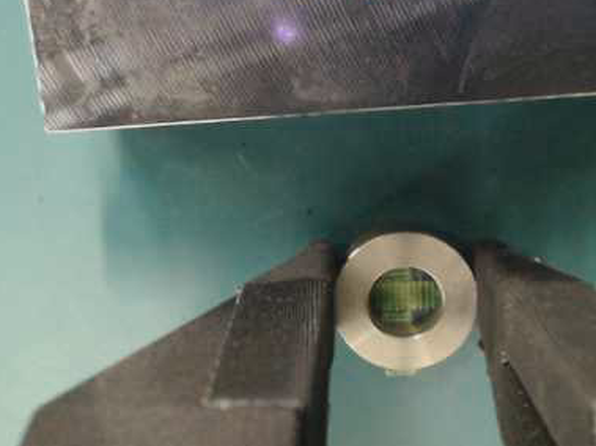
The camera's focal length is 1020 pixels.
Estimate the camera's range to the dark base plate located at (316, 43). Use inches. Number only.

5.4

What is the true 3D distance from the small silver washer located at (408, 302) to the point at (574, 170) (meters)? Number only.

0.035

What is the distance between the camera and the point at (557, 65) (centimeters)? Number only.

13.4

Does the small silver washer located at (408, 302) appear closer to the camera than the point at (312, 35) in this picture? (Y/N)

N.

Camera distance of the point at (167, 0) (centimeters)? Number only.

13.7

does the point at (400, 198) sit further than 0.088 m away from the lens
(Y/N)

Y.

